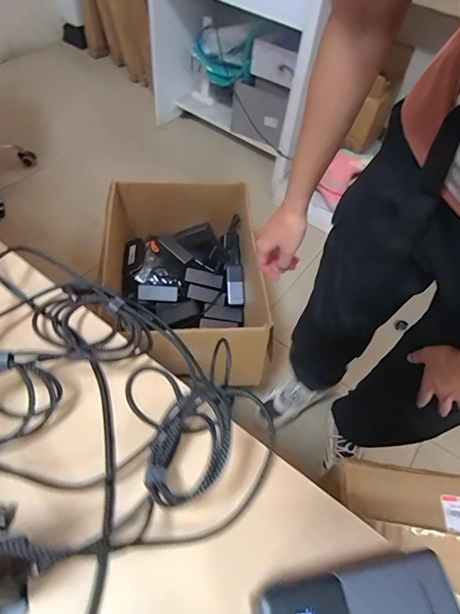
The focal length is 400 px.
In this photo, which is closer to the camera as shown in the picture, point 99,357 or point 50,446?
point 50,446

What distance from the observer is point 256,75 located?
1649 mm

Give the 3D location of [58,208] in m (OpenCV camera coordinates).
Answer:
(-0.779, -0.447, 1.809)

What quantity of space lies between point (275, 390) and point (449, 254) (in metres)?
0.709

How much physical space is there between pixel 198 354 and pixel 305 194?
516 mm

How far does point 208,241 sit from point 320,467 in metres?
0.758

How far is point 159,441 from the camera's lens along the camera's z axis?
1.058ft

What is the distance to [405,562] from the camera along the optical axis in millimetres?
273

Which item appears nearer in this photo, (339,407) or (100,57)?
(339,407)

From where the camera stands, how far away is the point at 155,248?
51.15 inches

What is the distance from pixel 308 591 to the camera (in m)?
0.259

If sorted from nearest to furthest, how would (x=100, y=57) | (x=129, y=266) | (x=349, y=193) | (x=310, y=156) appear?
(x=310, y=156) < (x=349, y=193) < (x=129, y=266) < (x=100, y=57)

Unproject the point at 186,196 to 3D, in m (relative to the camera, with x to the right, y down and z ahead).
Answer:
(-0.140, -0.351, 1.266)

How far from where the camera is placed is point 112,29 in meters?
2.139

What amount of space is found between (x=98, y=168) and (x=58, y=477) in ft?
6.120

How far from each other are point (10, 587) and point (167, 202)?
3.648 ft

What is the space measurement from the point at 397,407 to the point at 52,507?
2.729ft

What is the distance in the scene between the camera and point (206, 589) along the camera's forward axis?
295 millimetres

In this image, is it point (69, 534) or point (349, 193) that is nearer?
point (69, 534)

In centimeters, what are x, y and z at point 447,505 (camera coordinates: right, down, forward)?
(36.0, 32.8, 65.7)

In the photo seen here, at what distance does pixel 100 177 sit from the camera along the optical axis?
1938mm

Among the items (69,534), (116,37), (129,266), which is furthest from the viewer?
(116,37)

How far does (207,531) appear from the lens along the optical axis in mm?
314
